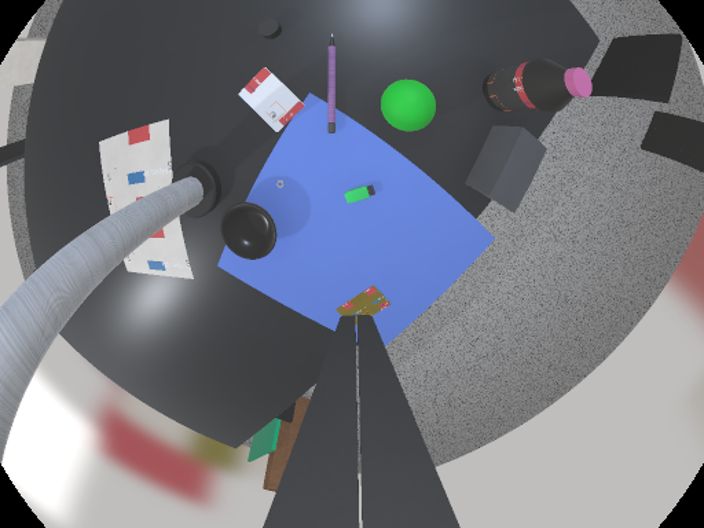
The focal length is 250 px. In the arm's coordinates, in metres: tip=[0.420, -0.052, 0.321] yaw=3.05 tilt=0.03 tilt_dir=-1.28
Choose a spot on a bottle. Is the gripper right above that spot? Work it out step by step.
Bottle: pixel (535, 87)
Going straight down, the gripper lands at: (354, 181)
Offset right in the picture ≈ 0.189 m
Offset up in the picture ≈ 0.138 m
Picture right, in the arm's axes = (cos(yaw), sin(yaw)) = (cos(3.05), sin(3.05)) = (-0.996, 0.091)
Picture up, in the arm's axes = (-sin(yaw), cos(yaw)) = (-0.091, -0.996)
Move = offset right × picture right + offset up × picture up = 0.189 × (-0.996, 0.091) + 0.138 × (-0.091, -0.996) = (-0.201, -0.120) m
Goal = tip + move = (0.420, -0.052) + (-0.201, -0.120) = (0.219, -0.172) m
Length of the move = √((-0.201)² + (-0.120)²) = 0.234 m
Lined up (within 0.02 m)? 0.234 ≥ 0.02, so no
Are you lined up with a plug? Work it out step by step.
Plug: pixel (359, 194)
Going straight down, the gripper lands at: (354, 181)
Offset right in the picture ≈ 0.007 m
Offset up in the picture ≈ -0.017 m
Picture right, in the arm's axes = (cos(yaw), sin(yaw)) = (cos(3.05), sin(3.05)) = (-0.996, 0.091)
Picture up, in the arm's axes = (-sin(yaw), cos(yaw)) = (-0.091, -0.996)
Move = offset right × picture right + offset up × picture up = 0.007 × (-0.996, 0.091) + (-0.017) × (-0.091, -0.996) = (-0.005, 0.018) m
Goal = tip + move = (0.420, -0.052) + (-0.005, 0.018) = (0.415, -0.034) m
Length of the move = √((-0.005)² + 0.018²) = 0.019 m
Lined up (within 0.02 m)? 0.019 < 0.02, so yes
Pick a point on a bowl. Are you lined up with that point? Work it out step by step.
Bowl: pixel (248, 230)
Going straight down, the gripper lands at: (354, 181)
Offset right in the picture ≈ -0.169 m
Offset up in the picture ≈ -0.065 m
Picture right, in the arm's axes = (cos(yaw), sin(yaw)) = (cos(3.05), sin(3.05)) = (-0.996, 0.091)
Picture up, in the arm's axes = (-sin(yaw), cos(yaw)) = (-0.091, -0.996)
Move = offset right × picture right + offset up × picture up = -0.169 × (-0.996, 0.091) + (-0.065) × (-0.091, -0.996) = (0.174, 0.049) m
Goal = tip + move = (0.420, -0.052) + (0.174, 0.049) = (0.594, -0.003) m
Length of the move = √(0.174² + 0.049²) = 0.181 m
Lined up (within 0.02 m)? 0.181 ≥ 0.02, so no
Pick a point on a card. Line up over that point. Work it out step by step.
Card: pixel (271, 99)
Going straight down, the gripper lands at: (354, 181)
Offset right in the picture ≈ -0.108 m
Offset up in the picture ≈ 0.126 m
Picture right, in the arm's axes = (cos(yaw), sin(yaw)) = (cos(3.05), sin(3.05)) = (-0.996, 0.091)
Picture up, in the arm's axes = (-sin(yaw), cos(yaw)) = (-0.091, -0.996)
Move = offset right × picture right + offset up × picture up = -0.108 × (-0.996, 0.091) + 0.126 × (-0.091, -0.996) = (0.096, -0.135) m
Goal = tip + move = (0.420, -0.052) + (0.096, -0.135) = (0.516, -0.187) m
Length of the move = √(0.096² + (-0.135)²) = 0.166 m
Lined up already (within 0.02 m)? 0.166 ≥ 0.02, so no
